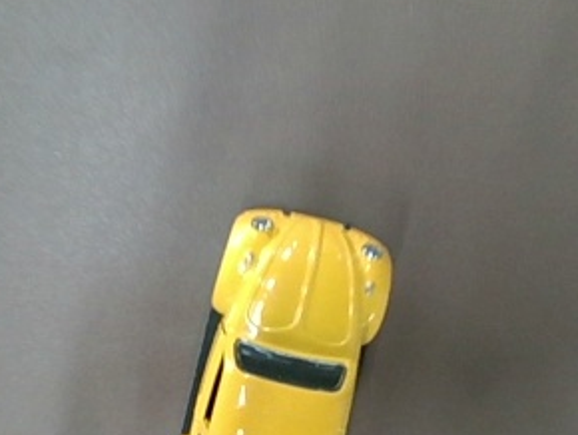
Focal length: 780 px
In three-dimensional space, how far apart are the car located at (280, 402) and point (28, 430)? 8.3 cm
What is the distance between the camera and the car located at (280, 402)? 20.5 cm
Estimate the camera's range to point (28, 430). 23.1 cm
